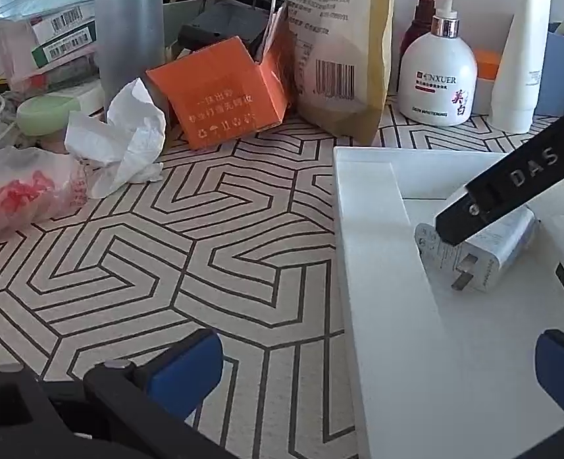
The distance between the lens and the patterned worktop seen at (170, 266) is 28.5 cm.
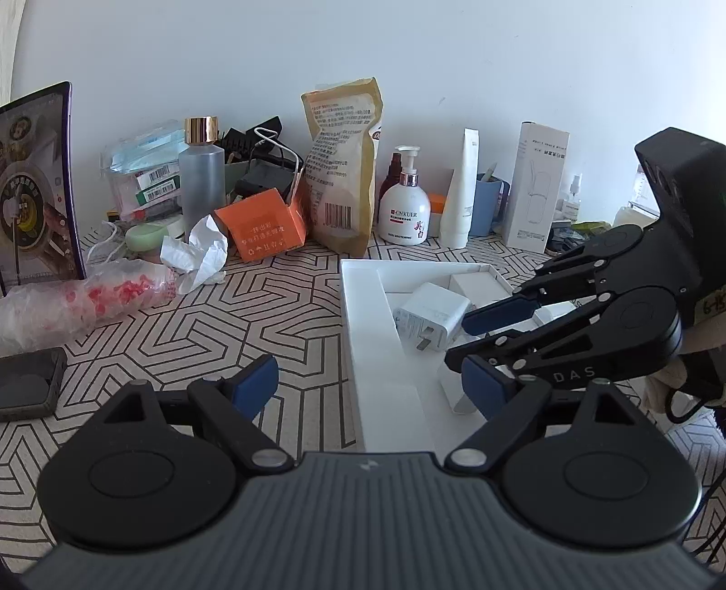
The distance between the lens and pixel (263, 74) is 48.3 cm.
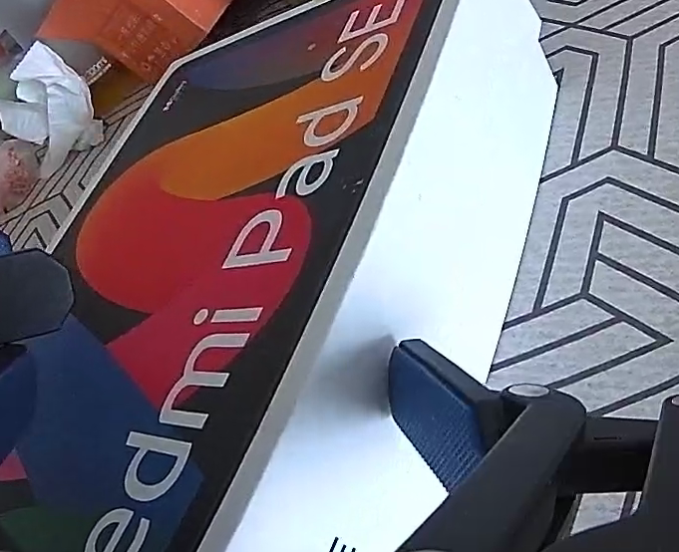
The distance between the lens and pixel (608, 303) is 20.9 cm.
